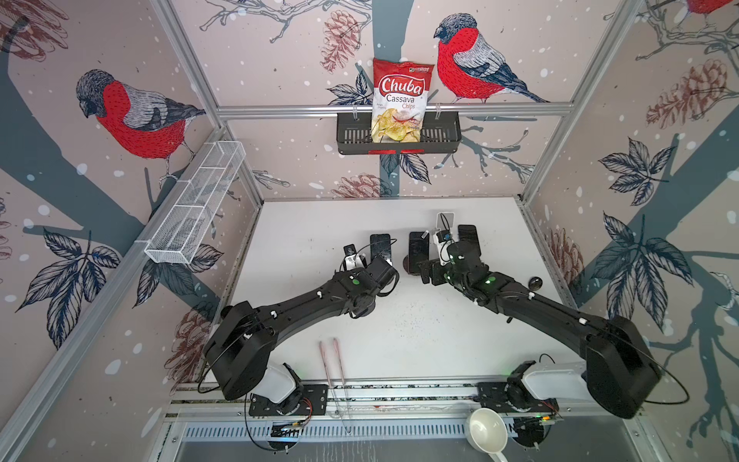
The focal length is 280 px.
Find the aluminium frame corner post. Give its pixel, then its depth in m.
(246, 169), 1.144 m
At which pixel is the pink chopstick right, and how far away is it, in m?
(335, 341), 0.831 m
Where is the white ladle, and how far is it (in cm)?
(485, 428), 69.7 cm
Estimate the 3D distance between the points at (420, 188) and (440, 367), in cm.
71.7
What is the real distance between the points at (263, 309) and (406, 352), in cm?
51.8
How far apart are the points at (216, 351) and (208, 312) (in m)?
0.559
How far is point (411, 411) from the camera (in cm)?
73.4
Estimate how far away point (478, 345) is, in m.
0.831
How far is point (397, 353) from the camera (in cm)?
83.4
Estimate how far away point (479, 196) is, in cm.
126.9
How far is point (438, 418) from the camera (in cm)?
71.7
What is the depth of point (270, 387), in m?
0.561
